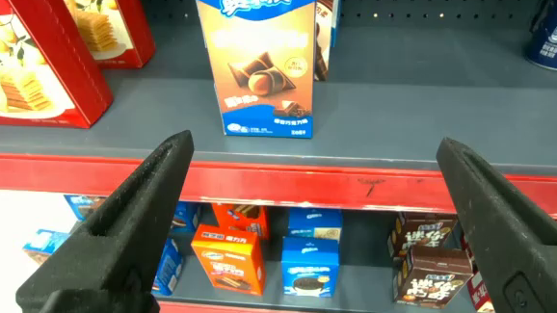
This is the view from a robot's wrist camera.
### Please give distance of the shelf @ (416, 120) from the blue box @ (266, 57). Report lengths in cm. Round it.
The straight-line distance between the shelf @ (416, 120) and the blue box @ (266, 57) is 16 centimetres.

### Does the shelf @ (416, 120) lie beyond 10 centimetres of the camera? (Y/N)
Y

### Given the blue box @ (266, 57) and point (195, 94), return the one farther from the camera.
Between the blue box @ (266, 57) and point (195, 94), the object deeper in the scene is point (195, 94).

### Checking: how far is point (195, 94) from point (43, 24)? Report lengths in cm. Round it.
The estimated distance from point (43, 24) to point (195, 94) is 14 centimetres.

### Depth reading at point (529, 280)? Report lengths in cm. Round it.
Along the camera's viewing axis, point (529, 280) is 7 centimetres out.

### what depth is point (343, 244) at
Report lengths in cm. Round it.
Seen from the camera, point (343, 244) lies at a depth of 62 centimetres.

